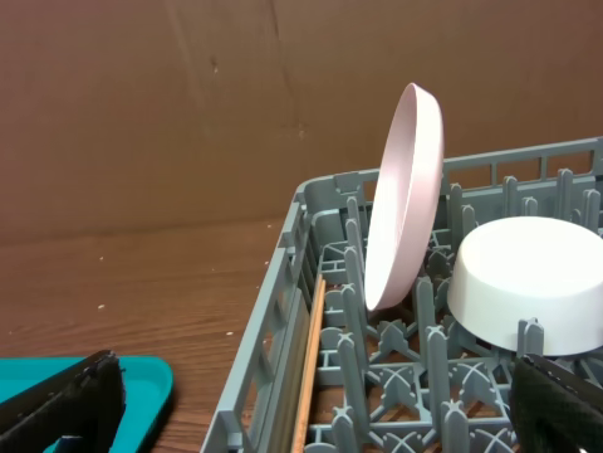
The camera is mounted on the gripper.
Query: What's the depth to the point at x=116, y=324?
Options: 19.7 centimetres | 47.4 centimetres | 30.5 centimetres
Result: 47.4 centimetres
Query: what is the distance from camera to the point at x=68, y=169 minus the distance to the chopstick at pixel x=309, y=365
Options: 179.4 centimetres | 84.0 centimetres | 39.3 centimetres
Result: 39.3 centimetres
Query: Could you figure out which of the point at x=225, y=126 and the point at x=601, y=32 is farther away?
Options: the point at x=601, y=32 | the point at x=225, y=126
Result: the point at x=225, y=126
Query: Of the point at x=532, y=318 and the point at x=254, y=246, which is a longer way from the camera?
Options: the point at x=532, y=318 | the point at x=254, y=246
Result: the point at x=254, y=246
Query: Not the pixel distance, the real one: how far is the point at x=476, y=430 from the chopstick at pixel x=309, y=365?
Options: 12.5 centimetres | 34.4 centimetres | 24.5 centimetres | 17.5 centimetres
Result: 12.5 centimetres
